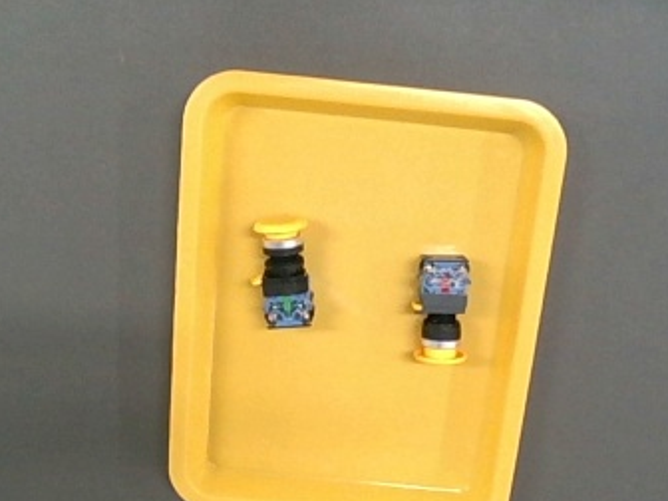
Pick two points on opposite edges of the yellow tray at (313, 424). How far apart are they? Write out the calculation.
Actual span ≈ 26.4 cm
Opposite edges: (177, 286), (537, 322)
Span in pixels = √((537 − 177)² + (322 − 286)²) = 362 px
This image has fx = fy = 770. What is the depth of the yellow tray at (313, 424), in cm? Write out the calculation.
Depth = focal length × actual span ÷ span in pixels = 770 × 26.4 ÷ 362 = 56.2 cm
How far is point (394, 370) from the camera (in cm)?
59.9
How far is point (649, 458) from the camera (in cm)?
61.3
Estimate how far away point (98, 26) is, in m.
0.543
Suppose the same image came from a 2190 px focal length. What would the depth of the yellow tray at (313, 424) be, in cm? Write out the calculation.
Depth = focal length × actual span ÷ span in pixels = 2190 × 26.4 ÷ 362 = 159.7 cm
